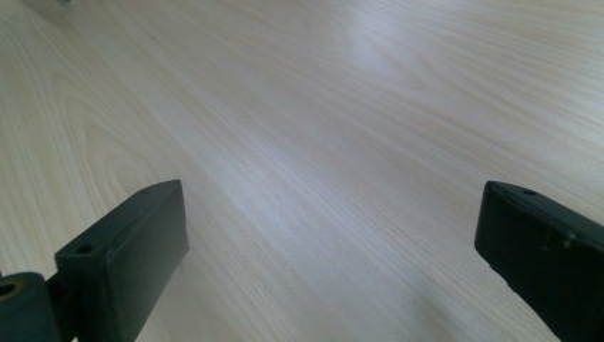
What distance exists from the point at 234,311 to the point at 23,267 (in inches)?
4.58

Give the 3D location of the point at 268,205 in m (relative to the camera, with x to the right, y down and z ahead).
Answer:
(-0.017, 0.018, 0.159)

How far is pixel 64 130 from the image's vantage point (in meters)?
0.211

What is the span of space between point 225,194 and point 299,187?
40 millimetres

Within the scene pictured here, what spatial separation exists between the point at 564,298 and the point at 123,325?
9.6cm

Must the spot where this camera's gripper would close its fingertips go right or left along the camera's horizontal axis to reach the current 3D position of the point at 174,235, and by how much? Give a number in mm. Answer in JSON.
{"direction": "left", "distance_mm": 45}

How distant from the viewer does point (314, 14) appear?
0.825ft

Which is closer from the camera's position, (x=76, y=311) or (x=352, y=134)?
(x=76, y=311)

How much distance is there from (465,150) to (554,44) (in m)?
0.111

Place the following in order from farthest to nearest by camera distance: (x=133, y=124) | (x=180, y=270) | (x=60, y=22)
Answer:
(x=60, y=22) → (x=133, y=124) → (x=180, y=270)

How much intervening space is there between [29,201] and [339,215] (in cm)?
18.1

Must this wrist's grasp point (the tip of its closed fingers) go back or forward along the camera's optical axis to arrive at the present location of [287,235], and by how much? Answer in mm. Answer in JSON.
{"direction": "forward", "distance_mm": 36}

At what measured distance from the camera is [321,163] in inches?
6.68

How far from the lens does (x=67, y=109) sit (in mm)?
224

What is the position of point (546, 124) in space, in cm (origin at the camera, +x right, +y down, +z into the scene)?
(13.3, -2.5, 16.6)

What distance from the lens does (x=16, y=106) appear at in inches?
9.16

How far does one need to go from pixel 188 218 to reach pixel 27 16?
325 millimetres

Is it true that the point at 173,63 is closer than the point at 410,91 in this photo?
No

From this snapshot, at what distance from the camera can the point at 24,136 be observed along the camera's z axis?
0.213 meters

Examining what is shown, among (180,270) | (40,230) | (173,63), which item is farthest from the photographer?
(173,63)

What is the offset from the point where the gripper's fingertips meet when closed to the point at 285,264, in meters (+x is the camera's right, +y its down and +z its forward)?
(-0.016, 0.036, 0.029)

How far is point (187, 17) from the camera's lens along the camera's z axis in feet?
0.895

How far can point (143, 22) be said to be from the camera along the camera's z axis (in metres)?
0.280

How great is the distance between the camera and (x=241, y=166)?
17.5 centimetres

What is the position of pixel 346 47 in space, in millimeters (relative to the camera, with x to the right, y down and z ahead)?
(33, -88, 222)

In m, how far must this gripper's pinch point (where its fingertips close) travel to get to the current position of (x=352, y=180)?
0.052

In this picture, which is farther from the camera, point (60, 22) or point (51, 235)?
point (60, 22)
